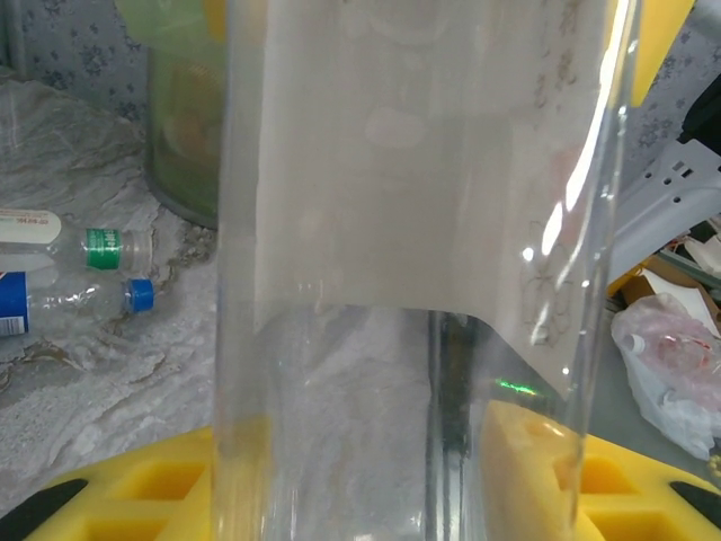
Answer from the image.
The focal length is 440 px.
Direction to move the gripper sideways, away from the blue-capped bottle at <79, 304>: right.
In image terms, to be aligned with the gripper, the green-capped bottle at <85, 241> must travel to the right.
